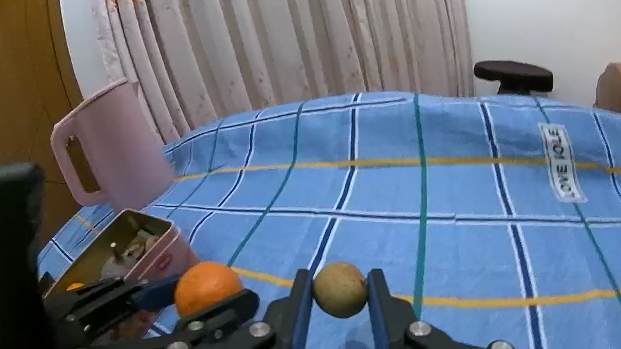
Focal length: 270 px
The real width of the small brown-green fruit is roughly 1 inch.
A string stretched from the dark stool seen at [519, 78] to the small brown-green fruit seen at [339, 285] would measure 77 inches.
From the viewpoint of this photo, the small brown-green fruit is 4 inches away.
